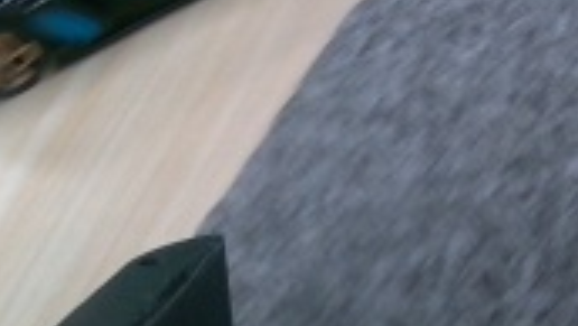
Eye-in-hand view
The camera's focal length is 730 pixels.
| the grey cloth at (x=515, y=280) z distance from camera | 147mm |
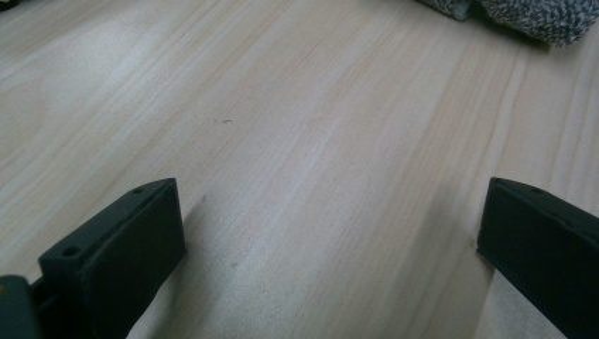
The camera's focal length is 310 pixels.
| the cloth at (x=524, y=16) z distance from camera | 131mm |
